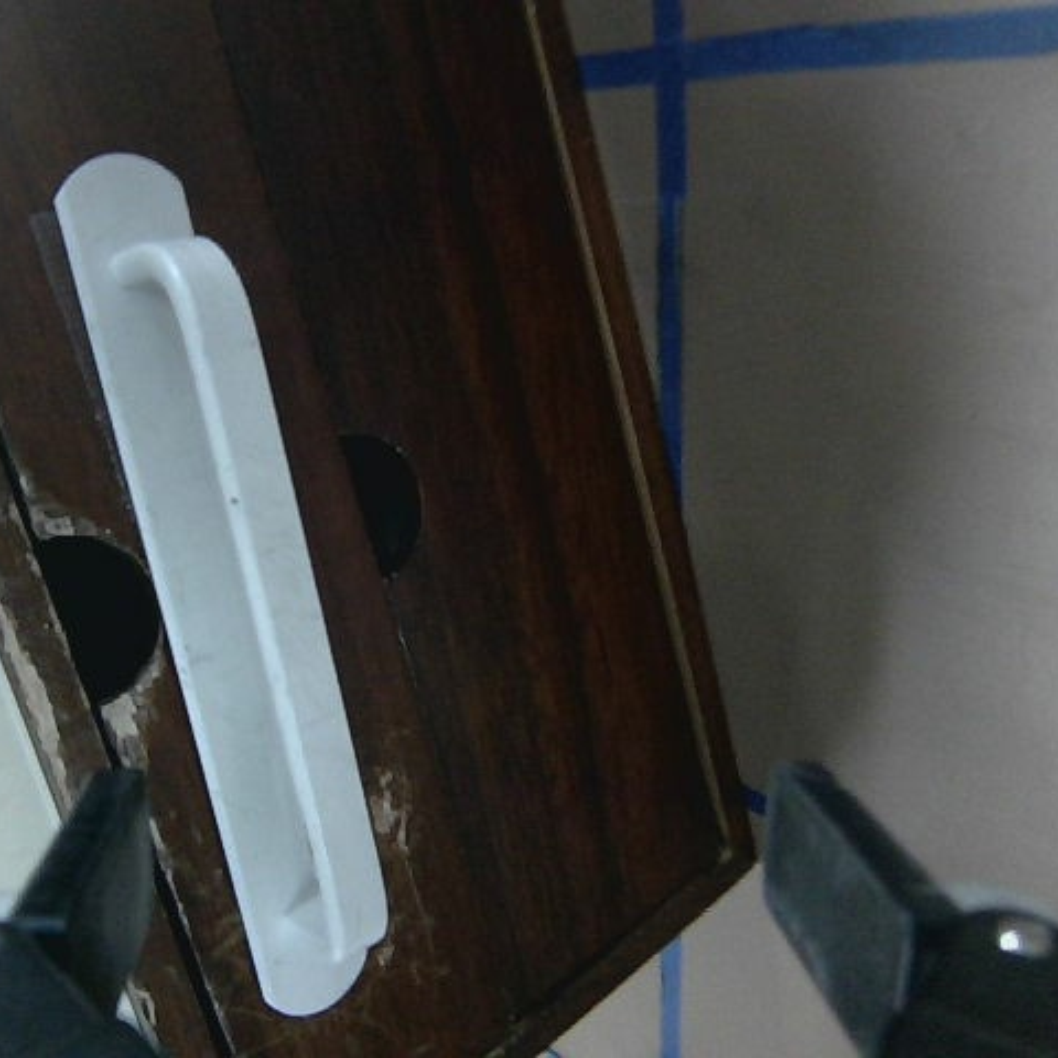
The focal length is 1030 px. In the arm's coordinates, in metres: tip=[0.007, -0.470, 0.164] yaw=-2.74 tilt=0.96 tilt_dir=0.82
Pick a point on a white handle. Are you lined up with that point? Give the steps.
White handle: pixel (166, 307)
Going straight down, the gripper lands at: (1002, 452)
Gap right in the image ≈ -0.113 m
Gap up in the image ≈ 0.043 m
Image right, in the arm's axes = (cos(yaw), sin(yaw)) = (cos(-2.74), sin(-2.74)) = (-0.920, -0.391)
Image up, in the arm's axes = (-sin(yaw), cos(yaw)) = (0.391, -0.920)
Move = gap right · image right + gap up · image up = -0.113 · (-0.920, -0.391) + 0.043 · (0.391, -0.920) = (0.121, 0.005) m
Target = tip + move = (0.007, -0.470) + (0.121, 0.005) = (0.128, -0.465) m
Distance to move = √(0.121² + 0.005²) = 0.121 m
Lined up (within 0.02 m)? 0.121 ≥ 0.02, so no
